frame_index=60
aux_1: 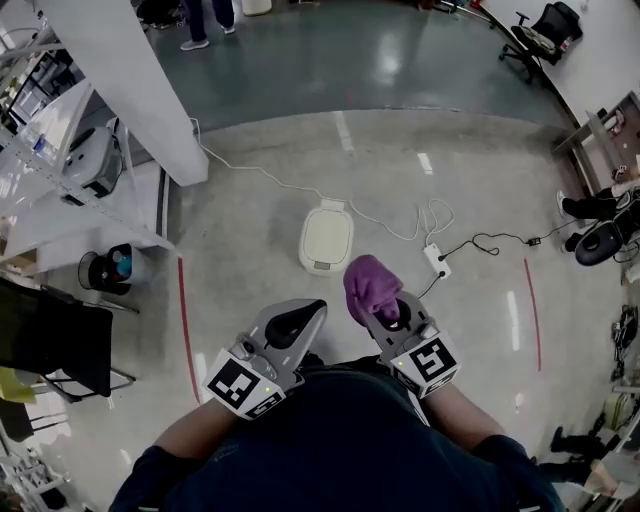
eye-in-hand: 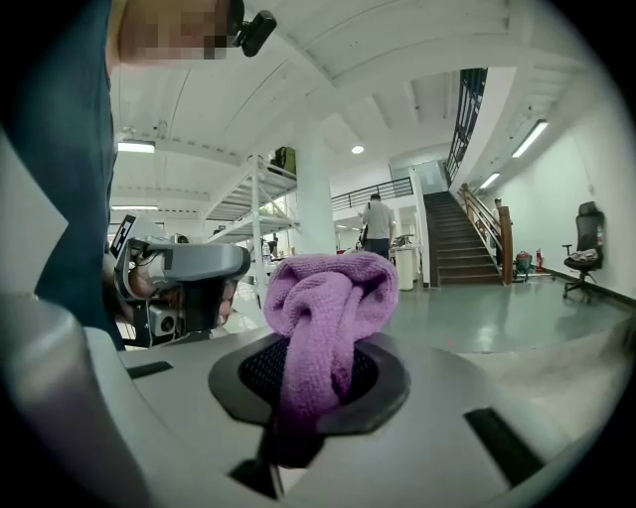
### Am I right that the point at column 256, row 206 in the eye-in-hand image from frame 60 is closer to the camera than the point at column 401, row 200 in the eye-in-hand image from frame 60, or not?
Yes

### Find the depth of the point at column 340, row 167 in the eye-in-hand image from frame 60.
24.4 feet

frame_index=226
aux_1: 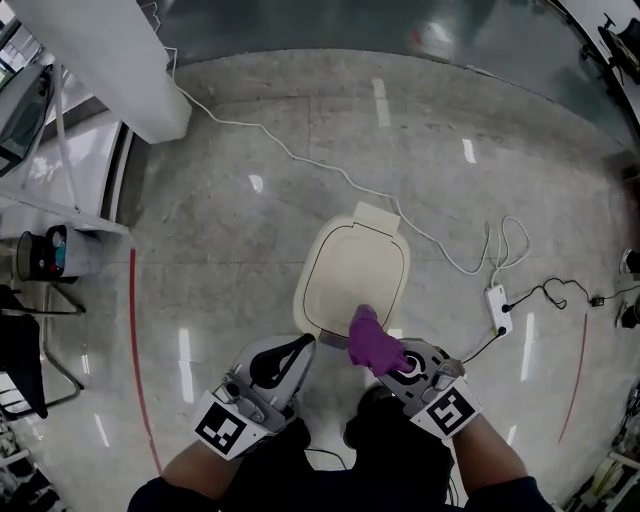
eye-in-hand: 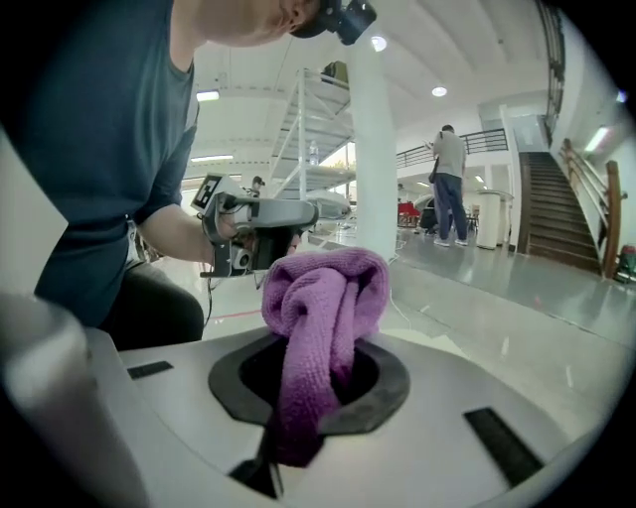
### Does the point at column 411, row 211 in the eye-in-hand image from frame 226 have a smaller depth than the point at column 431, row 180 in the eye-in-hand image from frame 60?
Yes

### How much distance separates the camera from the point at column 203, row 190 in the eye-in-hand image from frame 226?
0.6 feet

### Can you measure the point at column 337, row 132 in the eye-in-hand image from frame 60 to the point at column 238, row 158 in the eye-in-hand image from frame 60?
16.4 feet

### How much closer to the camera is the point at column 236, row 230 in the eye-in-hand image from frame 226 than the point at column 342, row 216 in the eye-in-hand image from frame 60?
24.6 feet

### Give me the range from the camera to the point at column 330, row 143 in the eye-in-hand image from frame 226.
4.7 feet

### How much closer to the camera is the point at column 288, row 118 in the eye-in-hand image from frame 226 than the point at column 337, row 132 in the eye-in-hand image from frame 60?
12.6 feet

